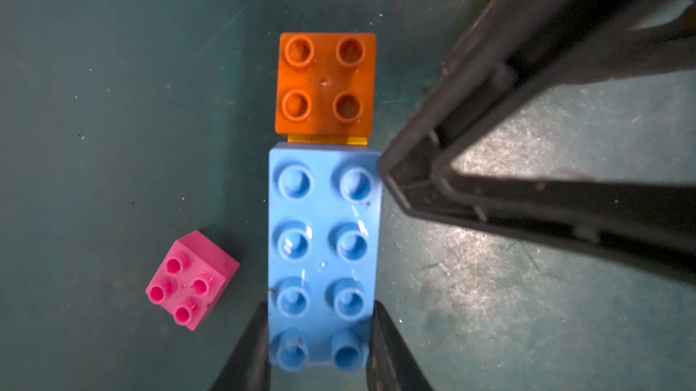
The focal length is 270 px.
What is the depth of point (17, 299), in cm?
16.1
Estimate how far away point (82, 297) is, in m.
0.16
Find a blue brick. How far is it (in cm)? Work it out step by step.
Location: (324, 179)
Endpoints: (321, 365), (326, 145)
Apparent span = sqrt((326 - 321)**2 + (365 - 145)**2) = 220 px
Actual span ~ 6.5 cm
Depth = focal length * actual span / apparent span = 270 * 6.5 / 220 = 8.0 cm
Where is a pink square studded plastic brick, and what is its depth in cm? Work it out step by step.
Location: (192, 276)
Endpoints: (163, 262), (219, 297)
Apparent span = sqrt((219 - 163)**2 + (297 - 262)**2) = 66 px
Actual span ~ 3.1 cm
Depth = focal length * actual span / apparent span = 270 * 3.1 / 66 = 12.7 cm
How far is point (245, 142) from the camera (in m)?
0.14
